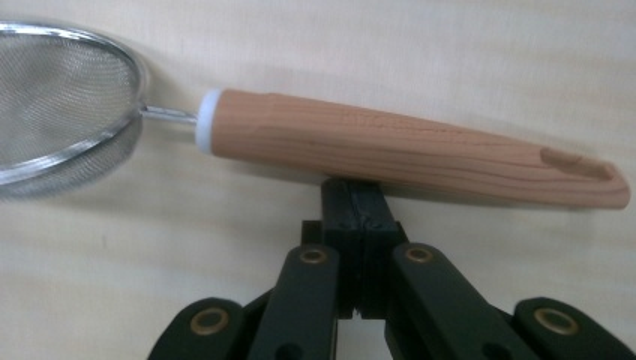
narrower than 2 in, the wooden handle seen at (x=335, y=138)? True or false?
true

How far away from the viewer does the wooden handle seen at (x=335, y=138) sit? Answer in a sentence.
The wooden handle seen at (x=335, y=138) has a depth from the camera of 10.4 cm.

